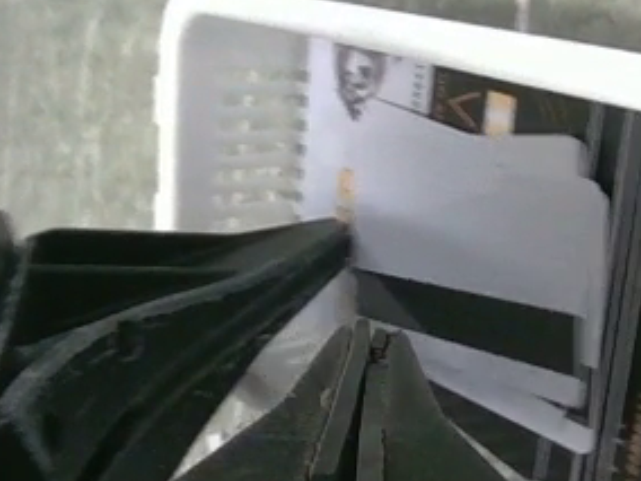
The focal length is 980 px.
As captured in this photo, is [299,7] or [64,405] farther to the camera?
[299,7]

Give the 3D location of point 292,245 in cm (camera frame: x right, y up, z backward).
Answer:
(-0.7, -0.1, -25.3)

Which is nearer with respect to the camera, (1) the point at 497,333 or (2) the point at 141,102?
(1) the point at 497,333

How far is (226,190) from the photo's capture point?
0.941 ft

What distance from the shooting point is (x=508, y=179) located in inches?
8.32

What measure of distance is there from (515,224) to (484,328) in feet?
0.088

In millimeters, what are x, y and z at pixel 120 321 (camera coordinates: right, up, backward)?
(-40, -16, -204)

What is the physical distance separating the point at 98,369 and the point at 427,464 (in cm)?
11.8

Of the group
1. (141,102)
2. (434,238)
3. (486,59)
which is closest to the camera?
(486,59)

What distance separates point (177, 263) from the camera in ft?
0.854

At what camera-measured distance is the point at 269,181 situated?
0.289m

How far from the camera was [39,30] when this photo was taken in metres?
0.491

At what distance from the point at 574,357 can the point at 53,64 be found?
350mm

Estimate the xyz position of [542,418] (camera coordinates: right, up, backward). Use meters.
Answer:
(0.048, -0.039, -0.209)

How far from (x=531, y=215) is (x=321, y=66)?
0.087 meters

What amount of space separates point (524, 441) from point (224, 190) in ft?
0.386

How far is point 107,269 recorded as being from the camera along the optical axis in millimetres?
239

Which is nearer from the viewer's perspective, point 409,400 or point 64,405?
point 409,400

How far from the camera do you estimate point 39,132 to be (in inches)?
20.05

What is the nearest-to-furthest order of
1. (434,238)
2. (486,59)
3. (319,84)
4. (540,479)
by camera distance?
(486,59) < (540,479) < (434,238) < (319,84)

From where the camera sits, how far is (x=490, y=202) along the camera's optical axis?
8.56 inches

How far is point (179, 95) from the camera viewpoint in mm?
272

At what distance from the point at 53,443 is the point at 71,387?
0.040ft
